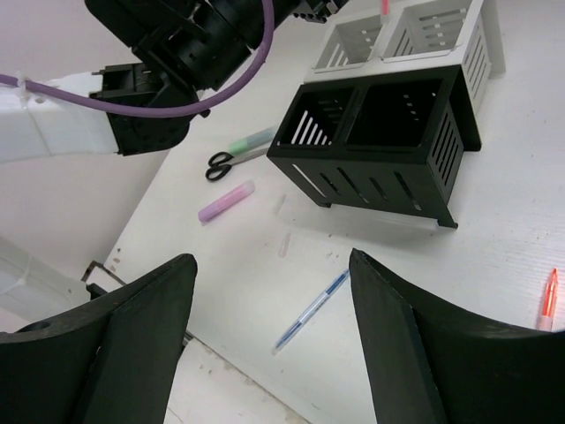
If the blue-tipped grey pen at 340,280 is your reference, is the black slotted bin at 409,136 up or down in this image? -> up
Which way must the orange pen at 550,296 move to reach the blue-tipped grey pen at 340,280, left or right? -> left
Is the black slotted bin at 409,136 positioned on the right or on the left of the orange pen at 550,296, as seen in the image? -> left
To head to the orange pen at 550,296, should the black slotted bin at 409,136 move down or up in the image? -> down
